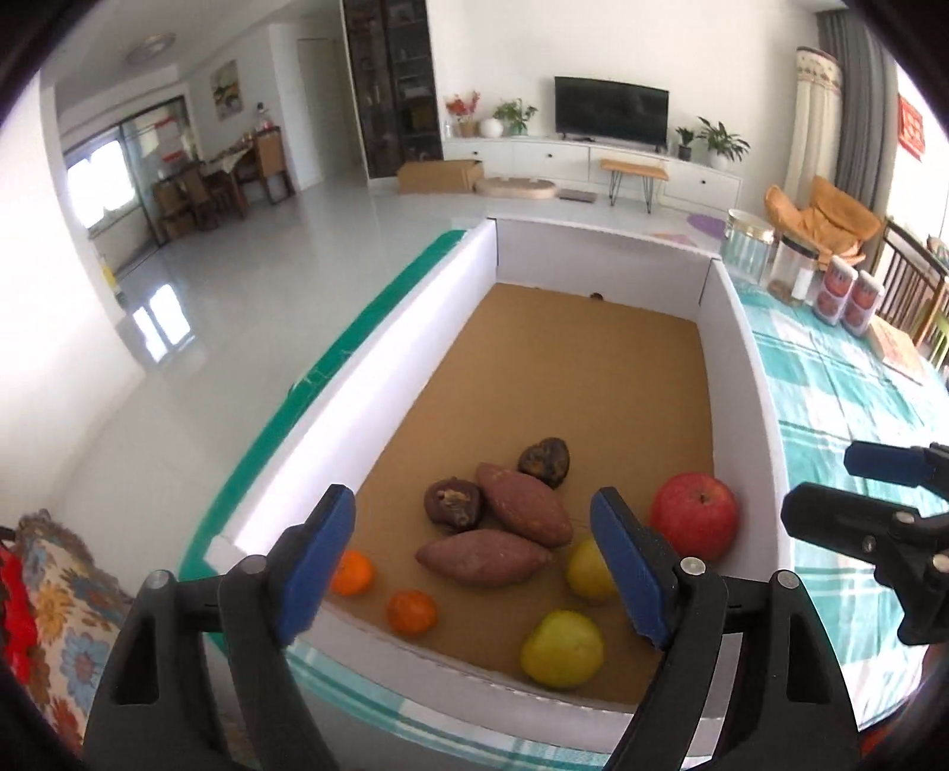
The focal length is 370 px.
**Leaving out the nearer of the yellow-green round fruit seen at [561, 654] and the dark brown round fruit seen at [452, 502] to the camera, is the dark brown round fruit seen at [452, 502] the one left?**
Yes.

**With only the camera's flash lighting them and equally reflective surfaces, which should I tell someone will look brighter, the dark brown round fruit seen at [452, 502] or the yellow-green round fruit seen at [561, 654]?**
The yellow-green round fruit.

